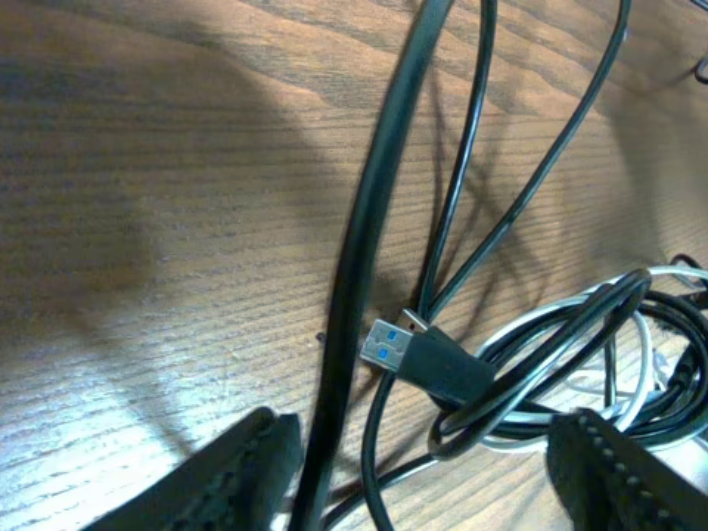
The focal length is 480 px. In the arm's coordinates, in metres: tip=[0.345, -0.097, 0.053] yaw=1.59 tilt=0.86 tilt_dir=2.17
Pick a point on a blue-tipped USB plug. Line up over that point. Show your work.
Blue-tipped USB plug: at (390, 347)
Spot straight below the gripper: (270, 374)
Error right in the image ≈ 0.013 m
Error up in the image ≈ 0.013 m
Image right, in the arm's axes = (cos(yaw), sin(yaw)) = (cos(1.59), sin(1.59)) = (-0.019, 1.000)
Image up, in the arm's axes = (-sin(yaw), cos(yaw)) = (-1.000, -0.019)
Move = error right * image right + error up * image up = 0.013 * (-0.019, 1.000) + 0.013 * (-1.000, -0.019) = (-0.013, 0.013) m
Target = tip + move = (0.345, -0.097) + (-0.013, 0.013) = (0.332, -0.084) m
Distance to move = sqrt((-0.013)^2 + 0.013^2) = 0.018 m
Lined up already (within 0.02 m)? 0.018 < 0.02, so yes
